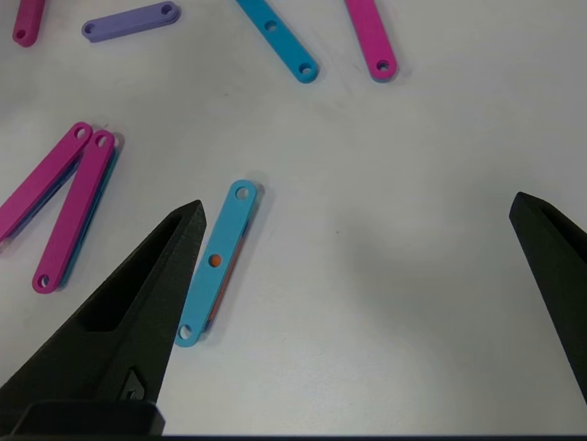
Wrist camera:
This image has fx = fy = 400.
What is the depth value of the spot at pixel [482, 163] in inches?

10.3 inches

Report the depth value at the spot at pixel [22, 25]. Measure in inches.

14.9 inches

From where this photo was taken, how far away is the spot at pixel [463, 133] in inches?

10.6 inches

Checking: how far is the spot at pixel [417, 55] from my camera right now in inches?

11.4 inches

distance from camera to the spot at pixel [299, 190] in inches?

11.3 inches

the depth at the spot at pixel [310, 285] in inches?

10.5 inches

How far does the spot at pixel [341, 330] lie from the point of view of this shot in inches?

10.1 inches

